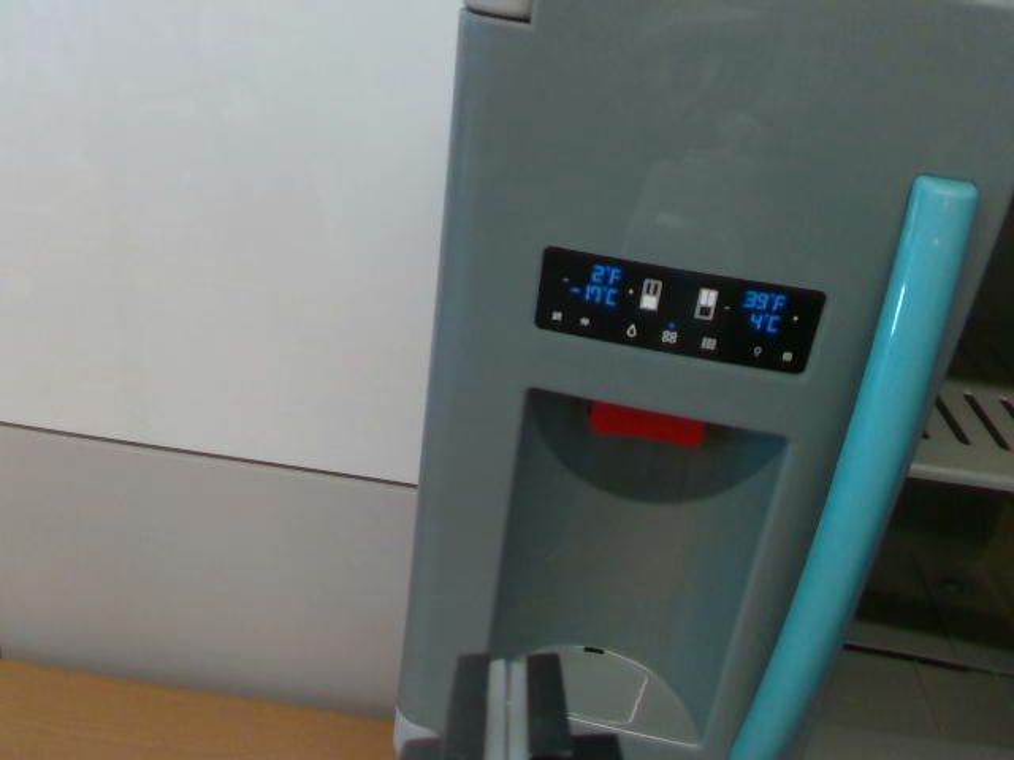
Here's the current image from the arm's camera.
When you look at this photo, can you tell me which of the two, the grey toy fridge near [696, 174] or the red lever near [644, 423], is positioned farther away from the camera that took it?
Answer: red lever
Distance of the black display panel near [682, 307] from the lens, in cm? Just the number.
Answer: 28.9
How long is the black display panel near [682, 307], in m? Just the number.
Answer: 0.082
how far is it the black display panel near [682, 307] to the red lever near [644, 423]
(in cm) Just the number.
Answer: 5.1
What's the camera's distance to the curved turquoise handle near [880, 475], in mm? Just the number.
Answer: 288
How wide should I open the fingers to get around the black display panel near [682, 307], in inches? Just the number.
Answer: 1.0
